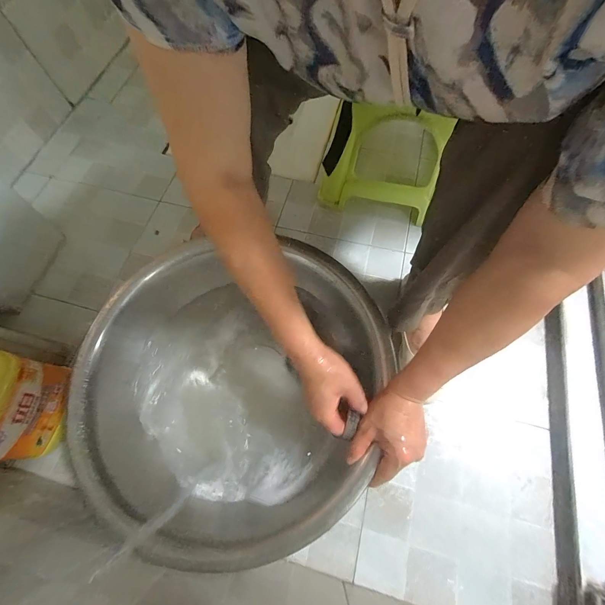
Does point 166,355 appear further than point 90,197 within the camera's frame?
No

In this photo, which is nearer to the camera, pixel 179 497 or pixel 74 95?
pixel 179 497

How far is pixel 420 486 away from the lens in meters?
0.492

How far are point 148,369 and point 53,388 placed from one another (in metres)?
0.154

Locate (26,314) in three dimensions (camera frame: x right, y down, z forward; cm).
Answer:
(-60.0, 2.6, 64.8)

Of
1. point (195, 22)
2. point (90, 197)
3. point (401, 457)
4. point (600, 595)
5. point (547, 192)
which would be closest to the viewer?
point (195, 22)

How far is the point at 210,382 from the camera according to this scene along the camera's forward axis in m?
0.541

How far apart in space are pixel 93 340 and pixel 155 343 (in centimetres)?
10.0

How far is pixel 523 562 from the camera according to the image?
17.76 inches

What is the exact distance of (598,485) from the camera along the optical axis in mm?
460

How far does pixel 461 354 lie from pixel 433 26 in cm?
26.3

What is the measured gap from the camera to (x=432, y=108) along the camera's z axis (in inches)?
9.67

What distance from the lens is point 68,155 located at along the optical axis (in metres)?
0.798

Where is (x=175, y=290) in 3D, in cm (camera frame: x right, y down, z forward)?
(-23.7, -2.2, 55.6)

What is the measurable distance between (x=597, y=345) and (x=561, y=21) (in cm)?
60.5

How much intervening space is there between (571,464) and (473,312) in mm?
400

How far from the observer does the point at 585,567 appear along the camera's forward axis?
425 mm

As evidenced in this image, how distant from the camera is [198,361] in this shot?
0.551 m

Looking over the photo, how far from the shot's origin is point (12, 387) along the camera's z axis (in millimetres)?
424

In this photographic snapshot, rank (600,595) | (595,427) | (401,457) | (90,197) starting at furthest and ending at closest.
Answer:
(90,197) > (595,427) > (600,595) > (401,457)

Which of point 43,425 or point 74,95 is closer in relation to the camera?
point 43,425

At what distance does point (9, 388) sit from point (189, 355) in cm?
24.2

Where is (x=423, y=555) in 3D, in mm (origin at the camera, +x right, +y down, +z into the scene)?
(185, 388, 457)
